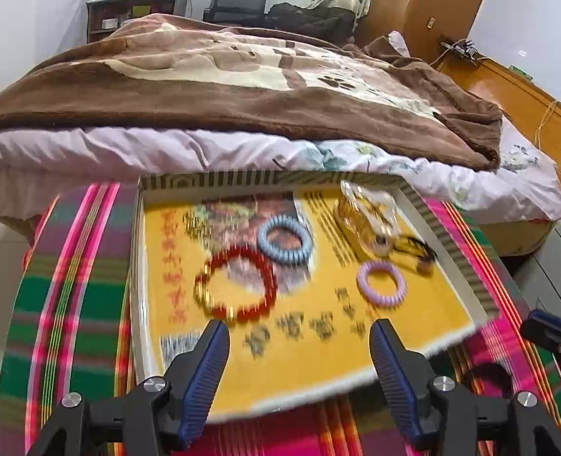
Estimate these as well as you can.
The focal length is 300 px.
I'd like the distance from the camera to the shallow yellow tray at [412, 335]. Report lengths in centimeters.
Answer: 24.2 cm.
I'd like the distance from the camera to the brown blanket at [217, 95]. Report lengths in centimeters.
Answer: 63.3 cm.
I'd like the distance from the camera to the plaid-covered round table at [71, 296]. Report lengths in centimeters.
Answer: 20.5 cm.
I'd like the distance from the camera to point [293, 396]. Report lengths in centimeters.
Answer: 18.8 cm.
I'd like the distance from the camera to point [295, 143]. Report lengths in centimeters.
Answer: 55.4 cm.
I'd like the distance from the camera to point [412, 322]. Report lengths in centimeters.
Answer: 25.3 cm.
